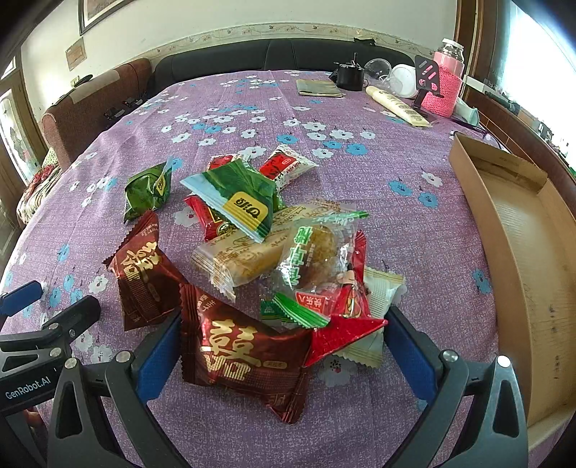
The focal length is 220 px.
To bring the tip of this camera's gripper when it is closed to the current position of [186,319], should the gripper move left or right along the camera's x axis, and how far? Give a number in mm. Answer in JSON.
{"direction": "left", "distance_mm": 47}

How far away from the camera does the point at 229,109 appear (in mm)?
286

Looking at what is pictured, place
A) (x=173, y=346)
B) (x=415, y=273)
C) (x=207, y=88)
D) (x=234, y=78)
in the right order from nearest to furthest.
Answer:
(x=173, y=346)
(x=415, y=273)
(x=207, y=88)
(x=234, y=78)

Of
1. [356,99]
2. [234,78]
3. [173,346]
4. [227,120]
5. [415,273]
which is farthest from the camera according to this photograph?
[234,78]

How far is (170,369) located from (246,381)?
0.120 ft

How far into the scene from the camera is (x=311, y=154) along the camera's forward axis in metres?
0.20

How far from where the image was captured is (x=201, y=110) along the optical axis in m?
0.30

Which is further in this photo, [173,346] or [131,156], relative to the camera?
[131,156]

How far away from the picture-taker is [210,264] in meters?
0.10

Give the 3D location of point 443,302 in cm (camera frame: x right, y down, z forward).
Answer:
(10.2, 3.8, 11.4)

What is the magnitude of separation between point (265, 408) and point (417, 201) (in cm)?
18.9

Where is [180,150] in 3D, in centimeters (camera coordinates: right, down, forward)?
(-12.3, -10.7, 21.9)

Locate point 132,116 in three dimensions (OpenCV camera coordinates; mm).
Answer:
(-330, -269, 326)

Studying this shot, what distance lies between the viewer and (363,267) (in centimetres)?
9.7

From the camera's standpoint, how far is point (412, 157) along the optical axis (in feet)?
0.69

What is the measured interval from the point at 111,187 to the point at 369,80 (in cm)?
53.1

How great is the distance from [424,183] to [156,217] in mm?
233

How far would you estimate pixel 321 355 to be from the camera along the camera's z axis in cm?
7.6

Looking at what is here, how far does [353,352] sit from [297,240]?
0.06 meters

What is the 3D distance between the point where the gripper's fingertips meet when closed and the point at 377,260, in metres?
0.06

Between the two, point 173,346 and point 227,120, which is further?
point 227,120

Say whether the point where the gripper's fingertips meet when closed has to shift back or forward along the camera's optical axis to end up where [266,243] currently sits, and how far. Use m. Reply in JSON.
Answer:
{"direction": "back", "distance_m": 0.022}

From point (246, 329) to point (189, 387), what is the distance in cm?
5.4

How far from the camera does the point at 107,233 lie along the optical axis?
14.8 cm

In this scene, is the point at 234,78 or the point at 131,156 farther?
the point at 234,78

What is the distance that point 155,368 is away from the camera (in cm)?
6.5

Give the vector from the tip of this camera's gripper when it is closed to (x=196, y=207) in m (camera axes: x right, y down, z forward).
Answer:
(-0.064, -0.062, 0.014)
